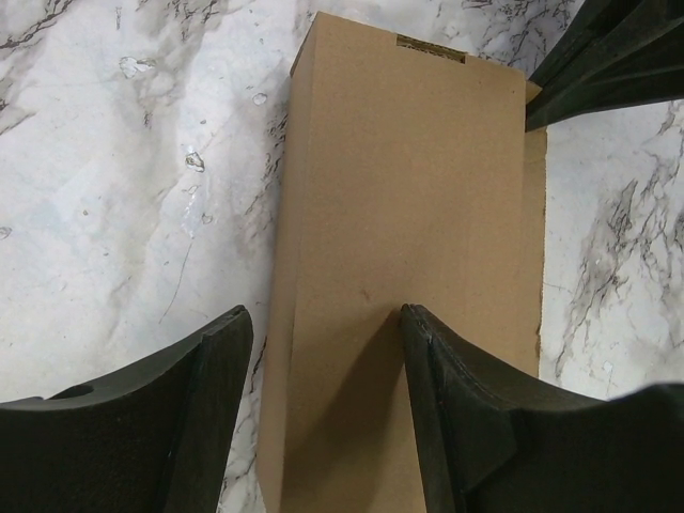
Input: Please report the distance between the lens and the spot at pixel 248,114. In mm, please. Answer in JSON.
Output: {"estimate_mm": 188}
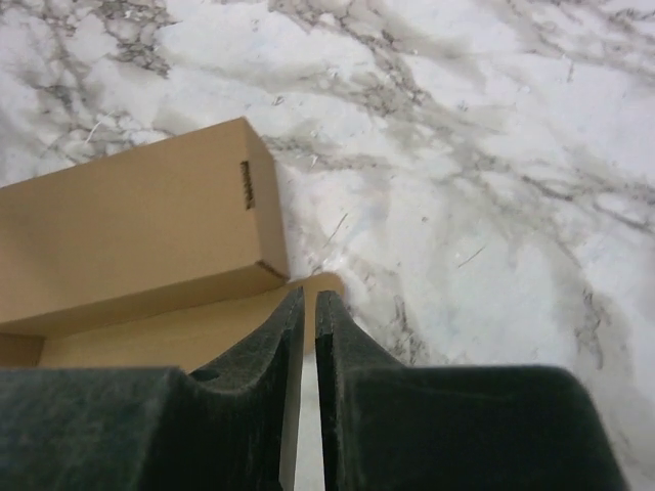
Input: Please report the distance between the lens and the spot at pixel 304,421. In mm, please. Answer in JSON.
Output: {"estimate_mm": 231}
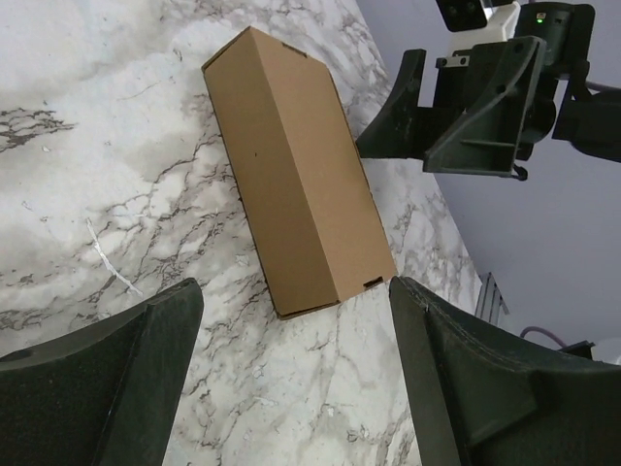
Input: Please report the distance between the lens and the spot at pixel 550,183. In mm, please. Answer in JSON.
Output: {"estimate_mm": 621}
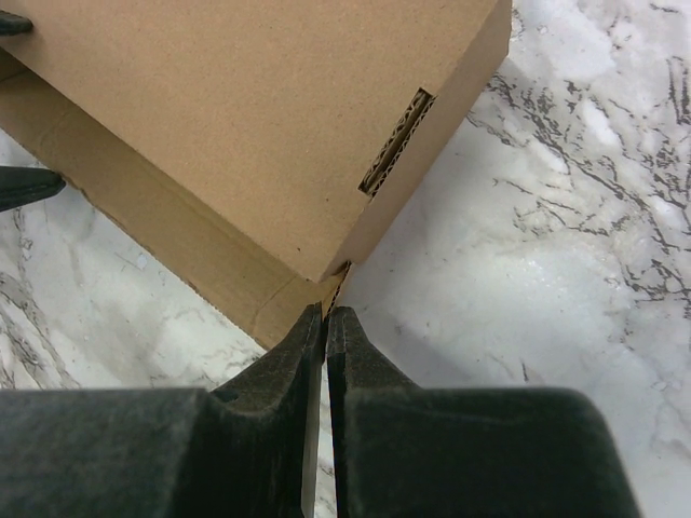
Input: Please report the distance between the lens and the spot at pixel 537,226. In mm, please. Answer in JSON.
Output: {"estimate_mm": 150}
